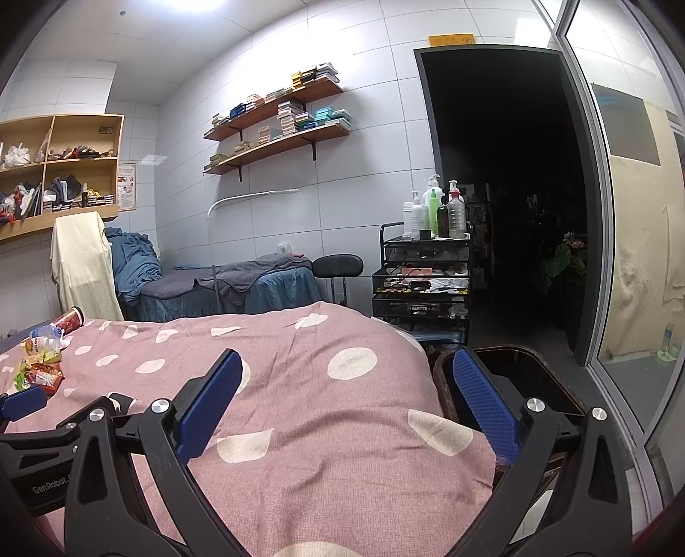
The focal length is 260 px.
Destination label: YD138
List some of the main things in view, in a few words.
Pink spotted bedding, snack packets, wall shelves, bottles, black rack, dark bin, doorway
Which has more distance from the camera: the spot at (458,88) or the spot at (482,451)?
spot at (458,88)
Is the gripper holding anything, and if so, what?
No, the gripper's jaws are open and nothing is held between them.
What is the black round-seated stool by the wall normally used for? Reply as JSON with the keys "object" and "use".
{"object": "stool", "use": "sitting on"}
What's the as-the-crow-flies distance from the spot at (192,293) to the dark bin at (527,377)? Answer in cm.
140.4
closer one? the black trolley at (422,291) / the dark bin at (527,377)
dark bin
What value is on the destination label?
YD138
